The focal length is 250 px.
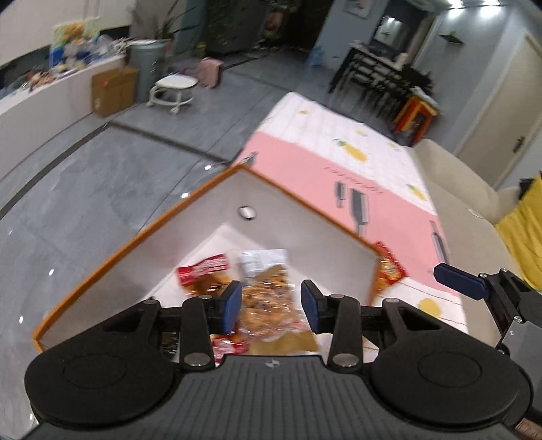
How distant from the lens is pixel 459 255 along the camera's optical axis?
1.847ft

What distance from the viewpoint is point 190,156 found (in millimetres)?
1109

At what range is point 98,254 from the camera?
2.171 feet

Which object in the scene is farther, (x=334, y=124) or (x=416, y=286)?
(x=334, y=124)

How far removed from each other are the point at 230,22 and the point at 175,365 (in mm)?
3128

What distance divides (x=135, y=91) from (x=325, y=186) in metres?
1.43

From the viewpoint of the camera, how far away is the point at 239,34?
251.2 centimetres

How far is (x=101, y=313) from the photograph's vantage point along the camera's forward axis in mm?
184

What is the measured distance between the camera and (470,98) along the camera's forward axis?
5.408 feet

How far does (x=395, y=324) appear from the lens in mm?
74

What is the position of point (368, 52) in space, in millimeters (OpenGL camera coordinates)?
(1197, 2171, -2441)

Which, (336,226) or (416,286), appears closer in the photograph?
(336,226)

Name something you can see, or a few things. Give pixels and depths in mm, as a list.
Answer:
- red snack pack [389, 270]: 394 mm
- stool [175, 88]: 1227 mm
- cardboard box [113, 89]: 1068 mm
- white pack [260, 261]: 321 mm
- red-labelled pack [204, 267]: 307 mm
- beige sofa [457, 182]: 903 mm

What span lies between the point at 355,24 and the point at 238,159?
15.668 ft

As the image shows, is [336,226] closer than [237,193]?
Yes

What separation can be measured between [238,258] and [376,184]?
0.47m

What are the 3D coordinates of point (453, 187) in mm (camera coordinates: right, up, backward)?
(799, 175, -898)

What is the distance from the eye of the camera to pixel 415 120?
7.539 ft
